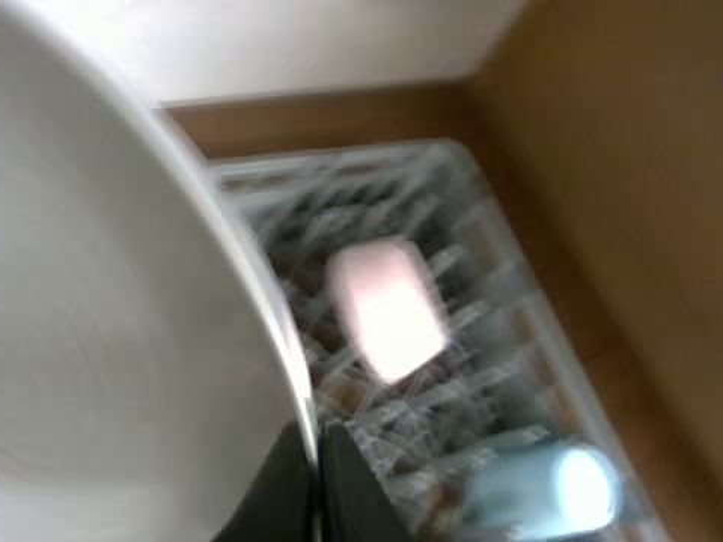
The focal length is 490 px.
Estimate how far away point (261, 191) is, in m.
0.45
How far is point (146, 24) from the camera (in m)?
0.45
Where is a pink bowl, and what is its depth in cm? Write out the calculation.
Location: (386, 309)
Opposite edges: (364, 244), (412, 373)
Apparent span = sqrt((412 - 364)^2 + (373 - 244)^2) = 138 px
Physical span: about 10.9 cm
Distance = focal length * physical span / apparent span = 490 * 10.9 / 138 = 38.7 cm
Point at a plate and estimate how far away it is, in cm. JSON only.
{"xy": [17, 271], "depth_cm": 11.3}
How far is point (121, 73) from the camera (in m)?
0.48
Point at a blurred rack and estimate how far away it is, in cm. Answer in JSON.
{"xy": [499, 347], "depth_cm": 46.8}
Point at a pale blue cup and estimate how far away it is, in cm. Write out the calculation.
Location: (559, 490)
Opposite edges: (464, 501), (620, 481)
Apparent span = sqrt((620 - 464)^2 + (501 - 481)^2) = 157 px
Physical span: about 12.2 cm
Distance = focal length * physical span / apparent span = 490 * 12.2 / 157 = 38.1 cm
